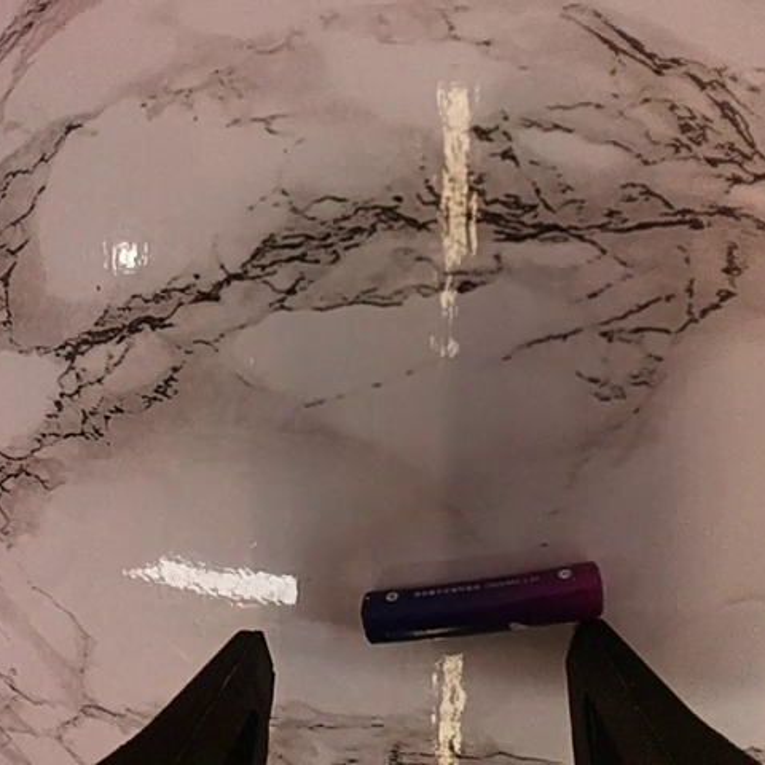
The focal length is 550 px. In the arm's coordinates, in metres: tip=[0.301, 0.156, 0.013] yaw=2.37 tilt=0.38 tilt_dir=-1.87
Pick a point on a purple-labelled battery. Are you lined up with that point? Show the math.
Purple-labelled battery: at (555, 596)
Going straight down, the gripper lands at: (427, 634)
Offset right in the image ≈ 0.023 m
Offset up in the image ≈ 0.014 m
Image right, in the arm's axes = (cos(yaw), sin(yaw)) = (cos(2.37), sin(2.37)) = (-0.717, 0.697)
Image up, in the arm's axes = (-sin(yaw), cos(yaw)) = (-0.697, -0.717)
Move = offset right * image right + offset up * image up = 0.023 * (-0.717, 0.697) + 0.014 * (-0.697, -0.717) = (-0.026, 0.006) m
Target = tip + move = (0.301, 0.156) + (-0.026, 0.006) = (0.275, 0.162) m
Distance to move = sqrt((-0.026)^2 + 0.006^2) = 0.027 m
Lined up (within 0.02 m)? 0.027 >= 0.02, so no
